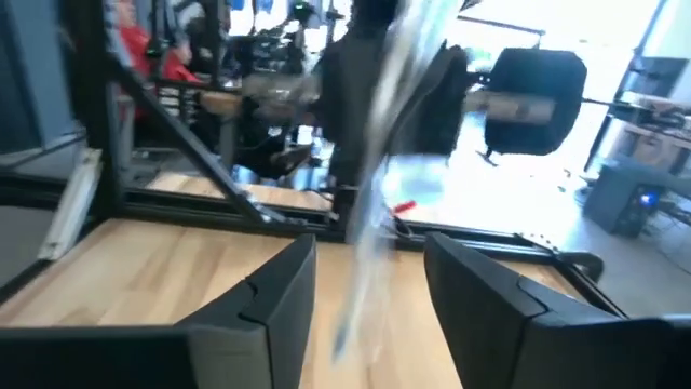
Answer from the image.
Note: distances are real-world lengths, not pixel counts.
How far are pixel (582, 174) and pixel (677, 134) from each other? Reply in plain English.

I get 0.85 meters.

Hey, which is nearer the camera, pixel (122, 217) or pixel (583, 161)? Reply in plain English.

The closer one is pixel (122, 217).

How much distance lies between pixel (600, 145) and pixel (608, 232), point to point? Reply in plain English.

About 1.16 meters apart.

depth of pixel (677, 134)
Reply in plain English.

2.86 meters.

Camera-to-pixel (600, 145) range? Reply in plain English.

It's about 3.51 meters away.

